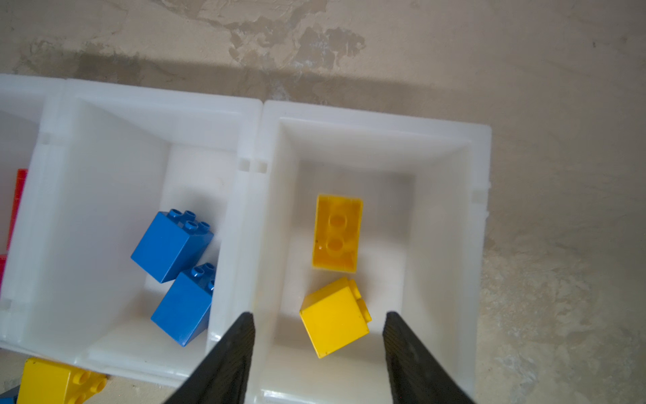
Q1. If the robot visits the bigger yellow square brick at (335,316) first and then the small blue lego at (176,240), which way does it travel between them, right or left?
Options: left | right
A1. left

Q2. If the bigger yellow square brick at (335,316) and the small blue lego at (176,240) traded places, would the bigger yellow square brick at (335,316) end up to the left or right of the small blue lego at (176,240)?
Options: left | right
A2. left

